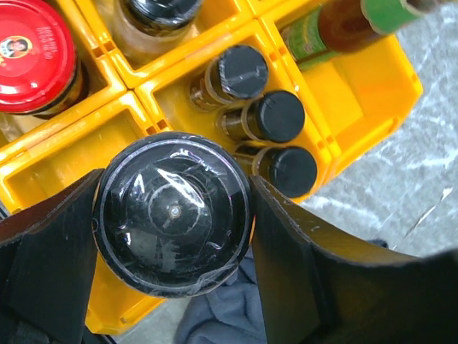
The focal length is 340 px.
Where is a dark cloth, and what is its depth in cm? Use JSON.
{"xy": [225, 316], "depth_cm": 32.7}
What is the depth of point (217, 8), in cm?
29.3
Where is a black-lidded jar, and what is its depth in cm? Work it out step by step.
Pixel: (237, 76)
Edges: (221, 55), (234, 101)
Apparent size = sqrt((234 - 221)^2 + (101 - 55)^2) = 48 px
Real size ≈ 3.4 cm
Depth = focal length * real size / apparent size = 340 * 3.4 / 48 = 24.1 cm
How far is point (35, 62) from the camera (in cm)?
18.0
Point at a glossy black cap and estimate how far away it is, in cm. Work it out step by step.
Pixel: (293, 168)
Edges: (269, 172), (316, 172)
Apparent size = 316 - 269 = 47 px
Real size ≈ 3.8 cm
Depth = focal length * real size / apparent size = 340 * 3.8 / 47 = 27.5 cm
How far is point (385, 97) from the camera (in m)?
0.35
